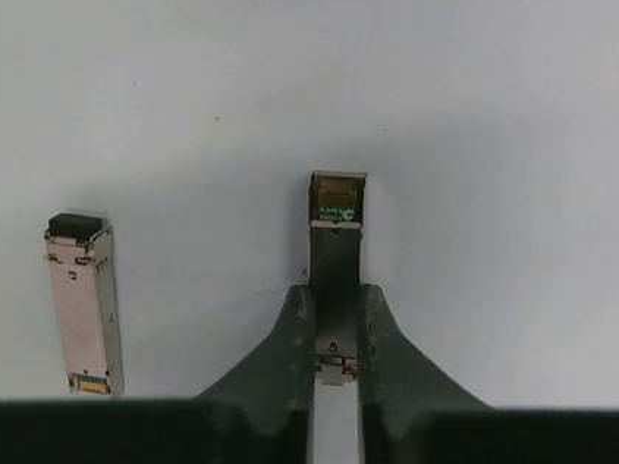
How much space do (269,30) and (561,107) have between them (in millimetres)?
70

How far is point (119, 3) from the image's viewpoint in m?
0.140

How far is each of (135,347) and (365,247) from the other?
0.254 feet

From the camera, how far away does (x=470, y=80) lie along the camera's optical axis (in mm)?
131

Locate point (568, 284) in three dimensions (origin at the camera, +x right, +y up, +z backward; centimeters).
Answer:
(6.7, -1.3, -14.3)

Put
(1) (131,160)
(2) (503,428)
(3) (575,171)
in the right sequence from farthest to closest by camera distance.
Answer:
(1) (131,160), (3) (575,171), (2) (503,428)

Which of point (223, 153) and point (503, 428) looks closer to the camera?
point (503, 428)

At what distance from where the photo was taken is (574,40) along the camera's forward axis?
12.4 centimetres

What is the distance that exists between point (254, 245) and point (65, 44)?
0.069 meters

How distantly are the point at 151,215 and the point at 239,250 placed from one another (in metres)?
0.026

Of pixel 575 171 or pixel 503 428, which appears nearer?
pixel 503 428

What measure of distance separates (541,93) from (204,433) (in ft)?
0.382

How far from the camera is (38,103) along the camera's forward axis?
0.153m

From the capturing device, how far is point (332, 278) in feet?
0.473

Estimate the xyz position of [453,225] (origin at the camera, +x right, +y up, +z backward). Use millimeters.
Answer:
(37, 2, -144)

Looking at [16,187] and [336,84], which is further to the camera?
[16,187]

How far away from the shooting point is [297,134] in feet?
0.469

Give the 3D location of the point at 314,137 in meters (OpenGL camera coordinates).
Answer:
(0.001, 0.023, -0.142)

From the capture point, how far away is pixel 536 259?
0.143m

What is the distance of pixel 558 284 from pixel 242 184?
0.281ft

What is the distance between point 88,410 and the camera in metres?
0.036

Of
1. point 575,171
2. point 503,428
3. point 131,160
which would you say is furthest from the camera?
point 131,160

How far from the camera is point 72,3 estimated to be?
0.142 meters
